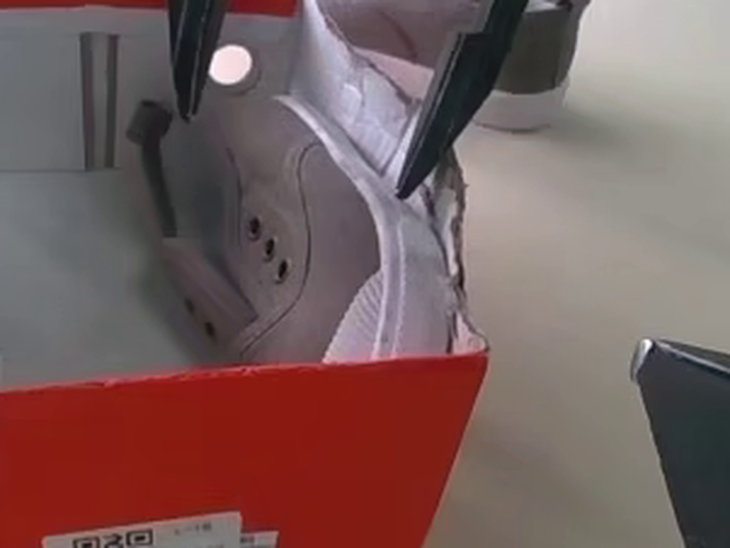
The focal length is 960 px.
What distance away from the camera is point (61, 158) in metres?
0.35

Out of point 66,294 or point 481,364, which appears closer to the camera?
point 481,364

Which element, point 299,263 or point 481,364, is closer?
point 481,364

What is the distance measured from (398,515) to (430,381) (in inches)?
1.86

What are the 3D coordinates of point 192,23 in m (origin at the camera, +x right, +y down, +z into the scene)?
(-0.049, -0.071, 0.271)

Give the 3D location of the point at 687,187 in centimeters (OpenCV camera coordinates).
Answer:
(13.7, -3.6, 43.5)

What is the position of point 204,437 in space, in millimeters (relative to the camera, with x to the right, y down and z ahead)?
(-35, 36, 204)

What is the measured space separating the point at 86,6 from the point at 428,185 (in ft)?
0.47

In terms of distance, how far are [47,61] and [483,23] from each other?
0.536ft

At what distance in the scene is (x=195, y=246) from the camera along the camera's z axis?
32.9 cm

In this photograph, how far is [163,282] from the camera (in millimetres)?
320

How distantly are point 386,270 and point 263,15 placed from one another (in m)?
0.14

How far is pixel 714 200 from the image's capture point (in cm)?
43.1

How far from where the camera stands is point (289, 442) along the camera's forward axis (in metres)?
0.21

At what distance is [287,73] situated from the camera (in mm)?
337

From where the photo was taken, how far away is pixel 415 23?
43.2 cm

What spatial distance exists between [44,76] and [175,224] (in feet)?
0.23

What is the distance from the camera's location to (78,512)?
8.27 inches

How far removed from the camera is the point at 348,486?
226 mm

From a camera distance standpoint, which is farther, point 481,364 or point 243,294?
point 243,294

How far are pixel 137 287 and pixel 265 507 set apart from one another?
11.8cm
